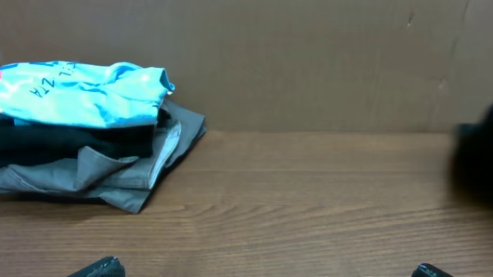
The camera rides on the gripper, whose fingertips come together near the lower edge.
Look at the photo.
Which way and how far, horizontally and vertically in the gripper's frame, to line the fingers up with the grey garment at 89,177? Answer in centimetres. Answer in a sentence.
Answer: To line the gripper up with the grey garment at 89,177 in its own frame, it should move 20.5cm to the left and 8.6cm down.
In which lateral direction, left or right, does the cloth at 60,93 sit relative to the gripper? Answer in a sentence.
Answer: In this image, the cloth at 60,93 sits on the gripper's left.
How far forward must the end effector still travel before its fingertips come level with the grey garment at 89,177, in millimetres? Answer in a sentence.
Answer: In the pointing direction, the distance still to close between the jaws and the grey garment at 89,177 is 230mm.
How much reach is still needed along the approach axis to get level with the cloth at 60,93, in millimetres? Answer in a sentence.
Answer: Moving straight along its axis, the tool tip reaches the level of the cloth at 60,93 after 308mm.
